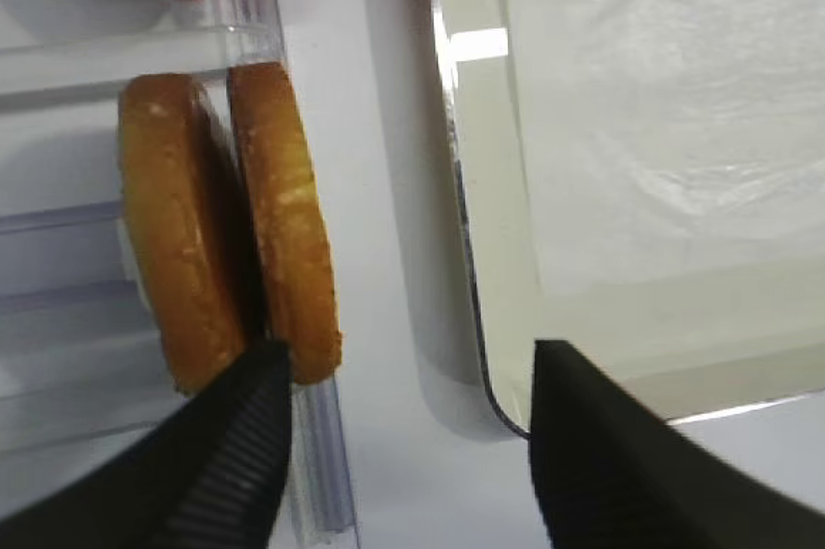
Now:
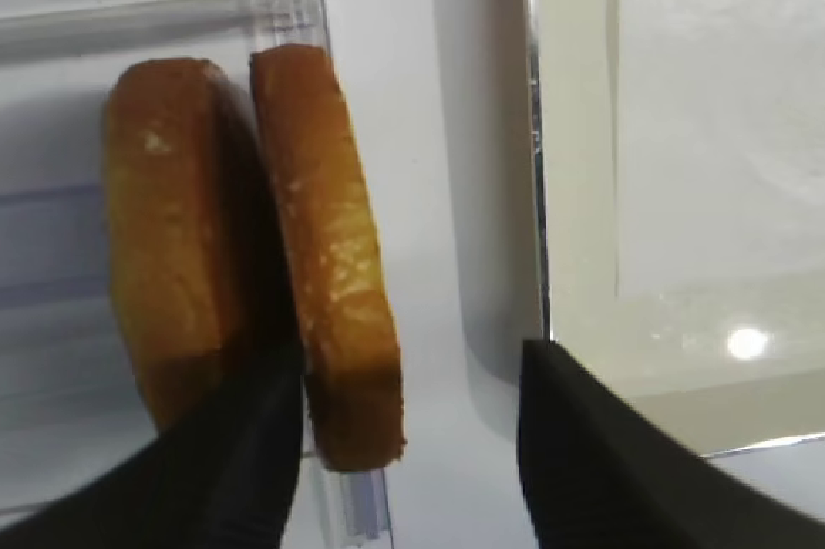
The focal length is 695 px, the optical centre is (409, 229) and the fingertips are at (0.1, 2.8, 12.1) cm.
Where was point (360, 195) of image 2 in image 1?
[301, 140]
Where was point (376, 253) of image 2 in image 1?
[312, 179]
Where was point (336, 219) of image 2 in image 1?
[283, 153]
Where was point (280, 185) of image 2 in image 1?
[245, 134]
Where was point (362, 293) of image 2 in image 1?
[300, 204]
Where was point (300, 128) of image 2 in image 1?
[260, 96]
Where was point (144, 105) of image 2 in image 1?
[150, 87]
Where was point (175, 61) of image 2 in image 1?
[171, 74]
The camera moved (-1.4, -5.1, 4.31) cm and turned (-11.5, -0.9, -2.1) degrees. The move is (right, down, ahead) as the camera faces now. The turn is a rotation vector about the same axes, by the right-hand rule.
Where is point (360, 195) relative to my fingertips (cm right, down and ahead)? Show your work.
Same point in image 1: (301, 140)
Lens distortion: small
With the camera's turn undone = (301, 140) rotated by (11.5, 0.9, 2.1) degrees = (313, -11)
Disparity in y = -11 - 195 = -206 px
Pixels from centre = -11 - 229 = -240 px
Depth = (focal length × move down - pixels from centre × move ahead) / disparity = (695 × (-5.1) - (-240) × 4.31) / (-206) = (-3544.5 - (-1034.4)) / (-206) = -2510.1 / (-206) = 12.2 cm
Right of the camera = (x - centre x) × depth / focal length = (360 - 409) × 12.2 / 695 = -0.9 cm
Down from the camera = (y - centre y) × depth / focal length = (195 - 229) × 12.2 / 695 = -0.6 cm
Offset = (right, down, depth) - fingertips = (-0.9, -0.6, 12.2) - (0.1, 2.8, 12.1) = (-1.0, -3.4, 0.1) cm
Is that point where the fingertips would close? no
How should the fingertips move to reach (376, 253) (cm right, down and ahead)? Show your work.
Same point in image 1: (312, 179)
Lens distortion: small
With the camera's turn undone = (312, 179) rotated by (11.5, 0.9, 2.1) degrees = (324, 32)
Disparity in y = 32 - 253 = -221 px
Pixels from centre = 32 - 229 = -197 px
Depth = (focal length × move down - pixels from centre × move ahead) / disparity = (695 × (-5.1) - (-197) × 4.31) / (-221) = (-3544.5 - (-849.07)) / (-221) = -2695.43 / (-221) = 12.2 cm
Right of the camera = (x - centre x) × depth / focal length = (376 - 409) × 12.2 / 695 = -0.6 cm
Down from the camera = (y - centre y) × depth / focal length = (253 - 229) × 12.2 / 695 = 0.4 cm
Offset = (right, down, depth) - fingertips = (-0.6, 0.4, 12.2) - (0.1, 2.8, 12.1) = (-0.7, -2.4, 0.1) cm
Is that point where the fingertips would close? no
